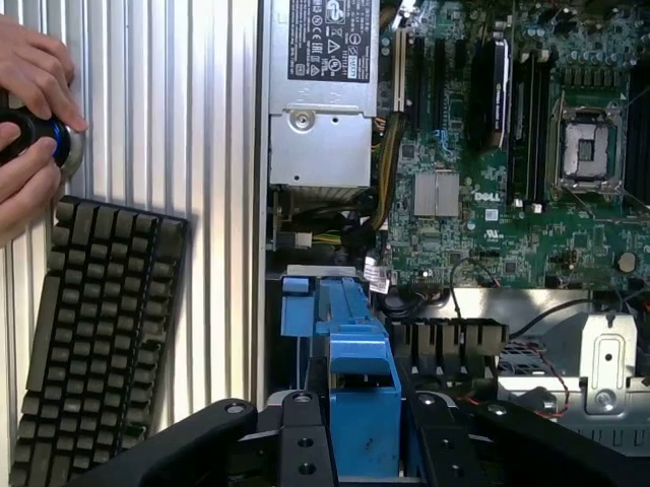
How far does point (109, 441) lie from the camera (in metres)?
0.39

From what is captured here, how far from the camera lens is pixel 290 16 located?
0.795 ft

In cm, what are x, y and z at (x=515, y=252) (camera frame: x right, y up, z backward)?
(19.7, -0.4, -41.0)

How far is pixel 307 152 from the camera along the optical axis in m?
0.25

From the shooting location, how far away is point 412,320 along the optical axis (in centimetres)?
35.0

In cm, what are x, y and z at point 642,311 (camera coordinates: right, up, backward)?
(34.1, -6.9, -42.4)

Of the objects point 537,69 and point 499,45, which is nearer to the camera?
point 499,45

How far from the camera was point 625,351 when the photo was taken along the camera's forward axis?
0.33 metres

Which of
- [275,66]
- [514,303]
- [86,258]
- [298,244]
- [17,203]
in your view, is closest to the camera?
[275,66]

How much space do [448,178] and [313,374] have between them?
0.31 meters

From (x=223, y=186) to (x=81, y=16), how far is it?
222 mm

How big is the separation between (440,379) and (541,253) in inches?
7.45

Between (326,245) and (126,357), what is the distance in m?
0.23

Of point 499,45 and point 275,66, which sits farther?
point 499,45

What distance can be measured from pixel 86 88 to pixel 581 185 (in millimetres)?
515

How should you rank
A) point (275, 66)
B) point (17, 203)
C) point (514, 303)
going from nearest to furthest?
1. point (275, 66)
2. point (17, 203)
3. point (514, 303)

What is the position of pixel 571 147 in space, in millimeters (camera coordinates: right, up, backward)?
(252, 103, -403)

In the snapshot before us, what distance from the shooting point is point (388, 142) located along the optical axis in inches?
12.42

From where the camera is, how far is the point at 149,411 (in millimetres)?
402

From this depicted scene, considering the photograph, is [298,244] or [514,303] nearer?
[298,244]

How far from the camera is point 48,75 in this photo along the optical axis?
35.5 centimetres

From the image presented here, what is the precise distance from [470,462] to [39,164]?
413mm

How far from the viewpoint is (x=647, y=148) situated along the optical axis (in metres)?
0.41
